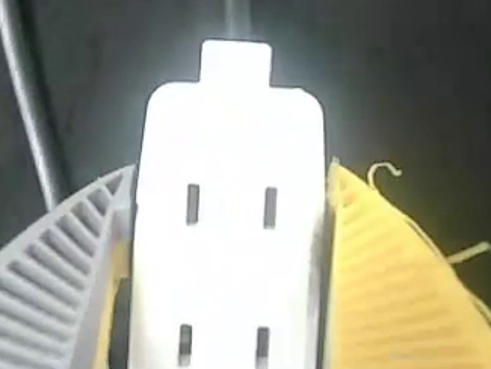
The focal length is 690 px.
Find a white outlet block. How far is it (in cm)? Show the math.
Position in the image: (231, 248)
Endpoints: (135, 216), (322, 226)
Apparent span = sqrt((322 - 135)^2 + (226 - 216)^2) = 187 px
Actual span ≈ 3.3 cm
Distance from the camera = focal length * actual span / apparent span = 690 * 3.3 / 187 = 12.2 cm
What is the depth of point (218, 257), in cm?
11.9
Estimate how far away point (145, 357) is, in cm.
11.7
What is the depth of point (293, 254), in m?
0.119
